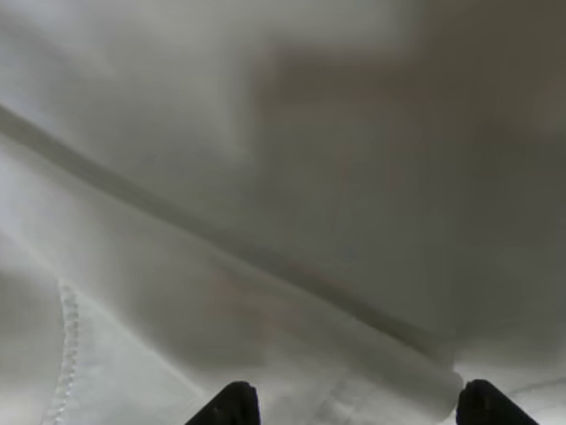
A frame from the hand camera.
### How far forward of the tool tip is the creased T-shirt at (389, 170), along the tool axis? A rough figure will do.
Approx. 27 mm.

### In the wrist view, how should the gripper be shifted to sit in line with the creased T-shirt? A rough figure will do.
7 mm to the right and 37 mm up to line up with the creased T-shirt.

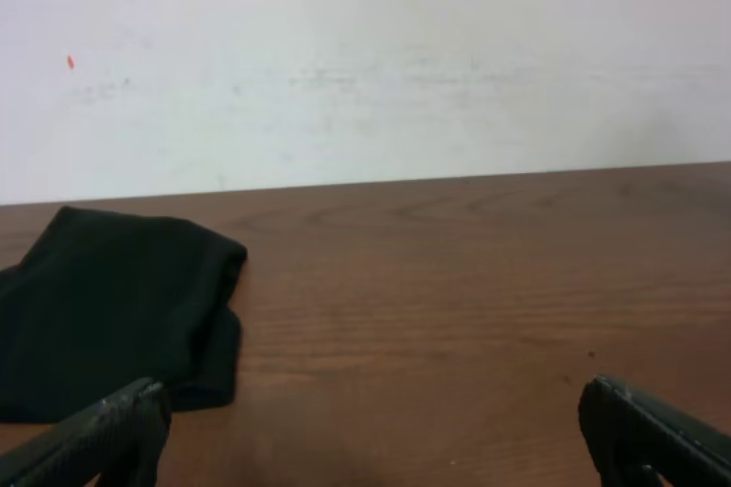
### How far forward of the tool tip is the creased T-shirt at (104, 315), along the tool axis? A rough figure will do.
Approx. 198 mm.

